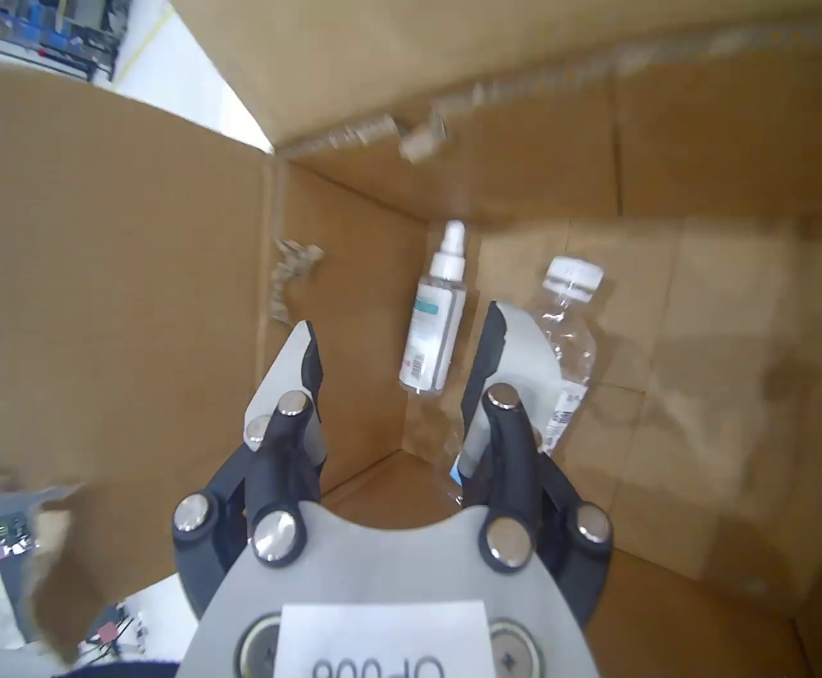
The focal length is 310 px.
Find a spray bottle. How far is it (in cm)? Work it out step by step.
Position in the image: (434, 321)
Endpoints: (414, 302), (462, 312)
Size in pixels = √((462 − 414)² + (312 − 302)²) = 49 px
Actual size ≈ 4.0 cm
Depth = focal length × actual size ÷ size in pixels = 310 × 4.0 ÷ 49 = 25.3 cm
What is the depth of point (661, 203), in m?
0.154
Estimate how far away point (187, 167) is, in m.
0.131
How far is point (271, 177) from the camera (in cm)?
15.9
